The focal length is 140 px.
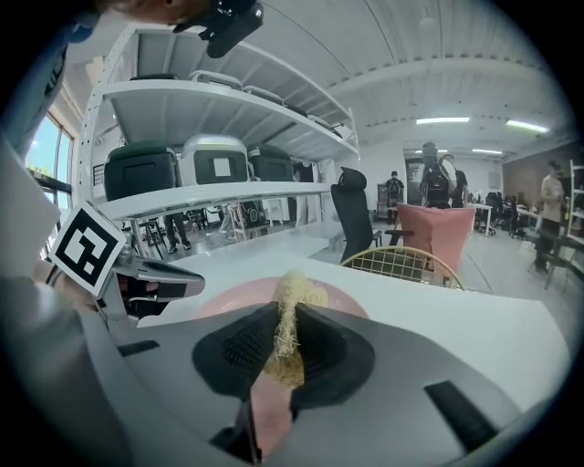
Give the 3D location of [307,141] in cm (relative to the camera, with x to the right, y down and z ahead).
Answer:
(15.9, -77.8, 100.5)

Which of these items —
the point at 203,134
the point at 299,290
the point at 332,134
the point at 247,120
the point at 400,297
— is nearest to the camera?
the point at 299,290

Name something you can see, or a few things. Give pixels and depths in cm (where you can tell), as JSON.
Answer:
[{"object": "sponge", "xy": [289, 306], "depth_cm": 10.4}, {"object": "plate", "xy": [224, 299]}]

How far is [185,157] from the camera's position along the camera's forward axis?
0.429 m

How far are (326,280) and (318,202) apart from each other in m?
1.695

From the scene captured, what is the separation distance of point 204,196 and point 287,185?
0.383m

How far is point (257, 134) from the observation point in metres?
0.823

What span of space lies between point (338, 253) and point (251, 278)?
0.940 meters

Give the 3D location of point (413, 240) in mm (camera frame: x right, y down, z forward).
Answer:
(1064, 36, 928)

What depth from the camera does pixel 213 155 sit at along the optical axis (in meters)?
0.481

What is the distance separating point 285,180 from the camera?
764mm

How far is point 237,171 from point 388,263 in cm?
74.5

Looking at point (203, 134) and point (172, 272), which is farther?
point (203, 134)

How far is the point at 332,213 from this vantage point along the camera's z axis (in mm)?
1813

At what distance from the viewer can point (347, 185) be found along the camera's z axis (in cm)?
86.4

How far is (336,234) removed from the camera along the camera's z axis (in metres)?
1.088

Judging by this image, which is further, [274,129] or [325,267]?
[274,129]

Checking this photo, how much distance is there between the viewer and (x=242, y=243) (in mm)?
1166
